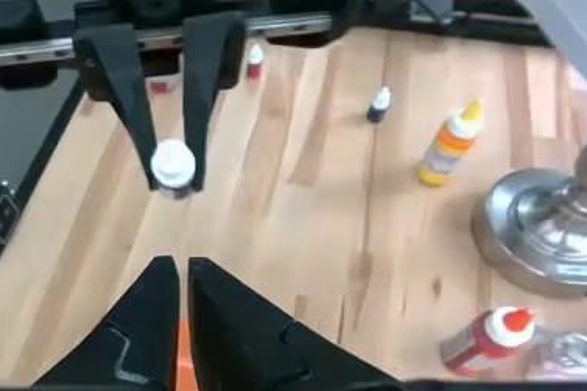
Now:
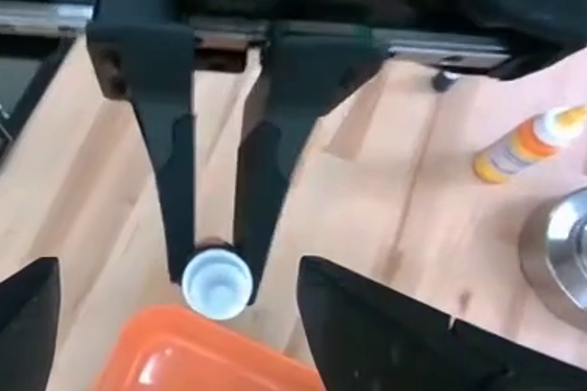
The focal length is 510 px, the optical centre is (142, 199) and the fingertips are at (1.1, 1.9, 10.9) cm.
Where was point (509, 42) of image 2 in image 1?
[330, 12]
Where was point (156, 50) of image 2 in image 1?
[115, 43]
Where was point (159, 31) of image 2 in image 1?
[115, 30]
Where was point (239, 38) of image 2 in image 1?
[166, 38]
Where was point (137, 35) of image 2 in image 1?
[102, 33]
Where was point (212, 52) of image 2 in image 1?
[153, 55]
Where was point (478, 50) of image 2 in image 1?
[313, 19]
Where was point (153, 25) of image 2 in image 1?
[111, 26]
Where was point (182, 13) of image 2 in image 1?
[127, 21]
